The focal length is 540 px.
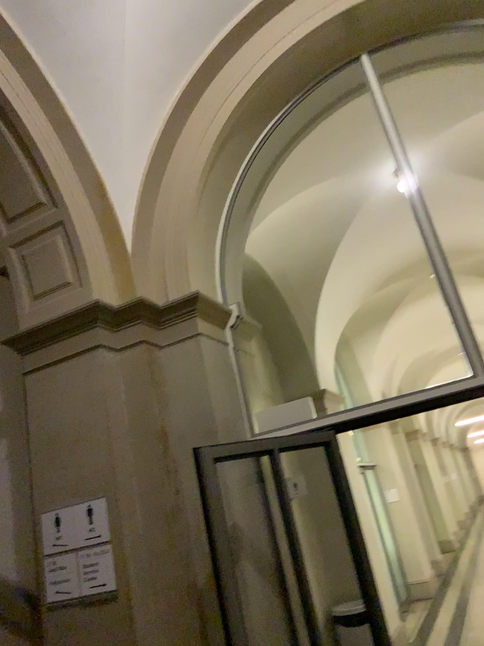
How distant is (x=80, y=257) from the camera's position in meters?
3.11

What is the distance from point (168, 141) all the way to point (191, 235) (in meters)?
0.62

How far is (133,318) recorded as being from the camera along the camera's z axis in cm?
302

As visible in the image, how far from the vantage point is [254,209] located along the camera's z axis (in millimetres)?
4047

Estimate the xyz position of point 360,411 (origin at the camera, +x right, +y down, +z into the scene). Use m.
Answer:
(0.65, 0.52, 2.92)

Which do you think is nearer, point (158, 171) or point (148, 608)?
point (148, 608)

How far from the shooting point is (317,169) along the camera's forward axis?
16.3 ft

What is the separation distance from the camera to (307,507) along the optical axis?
2.56 m

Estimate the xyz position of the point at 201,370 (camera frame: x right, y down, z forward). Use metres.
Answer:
(-0.22, 0.31, 3.06)

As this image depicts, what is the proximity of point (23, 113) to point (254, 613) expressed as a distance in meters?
2.88

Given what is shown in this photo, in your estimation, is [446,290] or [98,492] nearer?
[98,492]

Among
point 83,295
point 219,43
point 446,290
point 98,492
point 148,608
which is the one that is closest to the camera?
point 148,608

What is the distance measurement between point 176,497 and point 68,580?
2.13ft

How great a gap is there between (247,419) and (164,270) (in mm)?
1004

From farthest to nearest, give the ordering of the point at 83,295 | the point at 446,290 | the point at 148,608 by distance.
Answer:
the point at 83,295 > the point at 446,290 > the point at 148,608

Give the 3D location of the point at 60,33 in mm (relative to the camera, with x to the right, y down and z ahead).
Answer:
(-979, -1537, 2916)

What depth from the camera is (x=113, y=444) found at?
2750 millimetres

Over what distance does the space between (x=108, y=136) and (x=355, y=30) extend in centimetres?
165

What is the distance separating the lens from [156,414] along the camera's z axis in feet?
9.57

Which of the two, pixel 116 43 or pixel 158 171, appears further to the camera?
pixel 158 171

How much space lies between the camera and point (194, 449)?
2.75 metres

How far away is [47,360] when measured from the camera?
3.06m

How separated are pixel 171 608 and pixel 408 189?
256 centimetres
